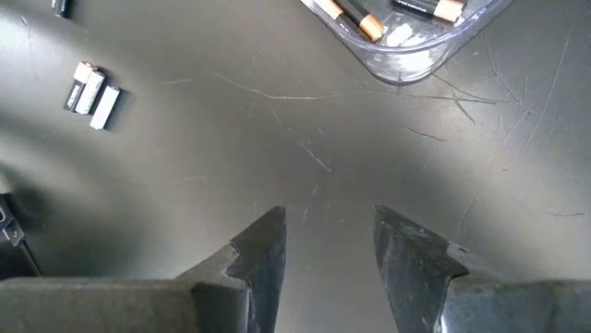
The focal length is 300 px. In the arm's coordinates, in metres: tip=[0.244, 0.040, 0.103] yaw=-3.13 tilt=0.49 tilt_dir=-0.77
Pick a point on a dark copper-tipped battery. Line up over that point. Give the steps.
Dark copper-tipped battery: at (339, 18)
Where the gripper would land: (365, 191)
Offset right in the image: about -0.016 m
Offset up in the image: about 0.115 m
Image right, in the arm's axes = (cos(yaw), sin(yaw)) = (cos(-3.13), sin(-3.13)) = (-1.000, -0.012)
Image up, in the arm's axes = (-sin(yaw), cos(yaw)) = (0.012, -1.000)
Move = offset right * image right + offset up * image up = -0.016 * (-1.000, -0.012) + 0.115 * (0.012, -1.000) = (0.017, -0.115) m
Target = tip + move = (0.244, 0.040) + (0.017, -0.115) = (0.261, -0.075) m
Distance to move = sqrt(0.017^2 + (-0.115)^2) = 0.116 m
Lined up before the move (within 0.02 m)? 0.116 >= 0.02, so no
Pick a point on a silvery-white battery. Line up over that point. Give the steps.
Silvery-white battery: at (112, 91)
Where the gripper would land: (365, 191)
Offset right in the image: about -0.223 m
Offset up in the image: about 0.085 m
Image right, in the arm's axes = (cos(yaw), sin(yaw)) = (cos(-3.13), sin(-3.13)) = (-1.000, -0.012)
Image up, in the arm's axes = (-sin(yaw), cos(yaw)) = (0.012, -1.000)
Move = offset right * image right + offset up * image up = -0.223 * (-1.000, -0.012) + 0.085 * (0.012, -1.000) = (0.224, -0.082) m
Target = tip + move = (0.244, 0.040) + (0.224, -0.082) = (0.468, -0.042) m
Distance to move = sqrt(0.224^2 + (-0.082)^2) = 0.239 m
Lined up before the move (within 0.02 m)? 0.239 >= 0.02, so no
